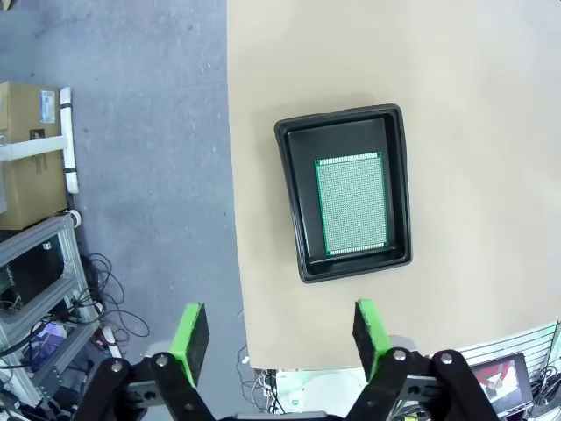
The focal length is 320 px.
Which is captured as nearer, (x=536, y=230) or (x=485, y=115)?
(x=485, y=115)

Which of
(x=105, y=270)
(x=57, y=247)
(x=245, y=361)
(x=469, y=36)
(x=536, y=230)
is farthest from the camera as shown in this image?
(x=245, y=361)

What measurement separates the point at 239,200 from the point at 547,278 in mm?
537

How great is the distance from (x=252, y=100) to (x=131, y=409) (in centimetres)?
32.1

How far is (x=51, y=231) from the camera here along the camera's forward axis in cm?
108.3

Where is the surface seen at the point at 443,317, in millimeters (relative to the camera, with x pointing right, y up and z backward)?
(248, -158, -422)

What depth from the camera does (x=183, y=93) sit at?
1170mm

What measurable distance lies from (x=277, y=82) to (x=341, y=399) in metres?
0.585

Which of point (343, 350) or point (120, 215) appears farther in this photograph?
point (120, 215)

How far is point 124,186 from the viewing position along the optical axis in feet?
4.208

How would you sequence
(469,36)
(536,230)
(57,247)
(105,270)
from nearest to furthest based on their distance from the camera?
1. (469,36)
2. (536,230)
3. (57,247)
4. (105,270)

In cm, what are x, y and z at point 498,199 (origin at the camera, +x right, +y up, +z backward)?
(30.4, 2.1, -36.8)

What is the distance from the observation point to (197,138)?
122.2cm

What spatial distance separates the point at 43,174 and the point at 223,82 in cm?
88.4

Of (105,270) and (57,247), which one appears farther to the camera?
(105,270)

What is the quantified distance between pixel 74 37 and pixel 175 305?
4.597 feet

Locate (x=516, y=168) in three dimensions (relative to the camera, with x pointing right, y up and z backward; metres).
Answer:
(0.334, 0.064, -0.355)

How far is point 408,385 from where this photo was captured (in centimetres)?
8.7

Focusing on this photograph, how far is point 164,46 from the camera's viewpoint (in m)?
1.107

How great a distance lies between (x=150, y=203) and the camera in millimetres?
1303

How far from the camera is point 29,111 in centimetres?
95.8

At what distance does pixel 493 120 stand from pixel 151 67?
123.9 cm

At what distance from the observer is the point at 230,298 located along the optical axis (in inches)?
56.21
